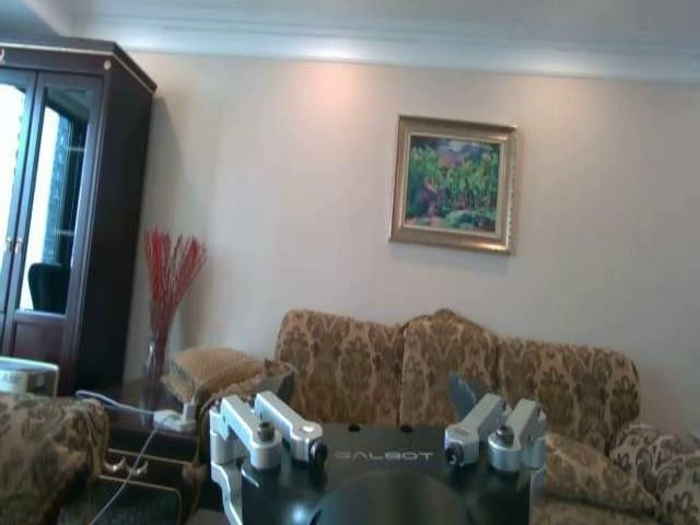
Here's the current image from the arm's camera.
### Now find how far the spot at (105, 279) is from the spot at (106, 156). Use m. Roughly is fine.
0.6 m.

### Depth to the spot at (107, 370), please. Use m. Roughly is fine.
2.3 m.

### The spot at (604, 319) is how far from the camera? Use m. Roughly is fine.
2.2 m.

### Estimate how far from the lens the spot at (106, 156) is. Use m. Roughly is fine.
2.2 m.

### Camera distance of the spot at (233, 276)? Use m. Roughly is fine.
2.4 m.

### How far does the spot at (107, 370) sit from the spot at (683, 319)? Use m. Roughly is fine.
3.7 m.

